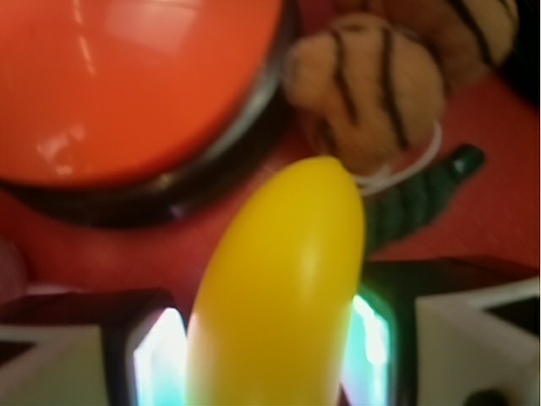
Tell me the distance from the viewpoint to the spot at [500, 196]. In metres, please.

Its depth is about 0.076 m.

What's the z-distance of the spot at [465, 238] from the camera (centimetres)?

7.5 cm from the camera.

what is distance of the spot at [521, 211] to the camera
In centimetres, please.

It's about 7.6 cm away.

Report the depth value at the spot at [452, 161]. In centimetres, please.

Somewhere near 6.8 cm.

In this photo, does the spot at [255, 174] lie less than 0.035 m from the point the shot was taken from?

No.

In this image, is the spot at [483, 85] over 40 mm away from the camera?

Yes.

